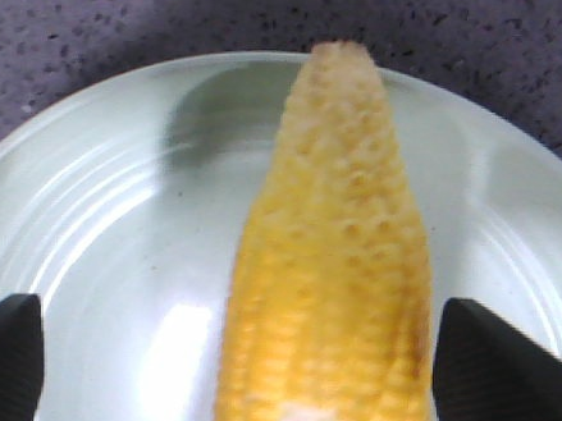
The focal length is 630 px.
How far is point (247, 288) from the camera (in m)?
0.107
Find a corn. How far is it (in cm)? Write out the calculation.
Location: (320, 403)
Edge pixels: (234, 276), (429, 280)
Size in the image = sqrt((429 - 234)^2 + (280 - 276)^2) = 195 px
Actual size ≈ 3.3 cm
Distance from the camera = focal length * actual size / size in the image = 630 * 3.3 / 195 = 10.7 cm
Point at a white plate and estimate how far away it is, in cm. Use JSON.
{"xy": [108, 207], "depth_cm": 16.2}
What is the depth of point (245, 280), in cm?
10.8
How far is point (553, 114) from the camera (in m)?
0.150
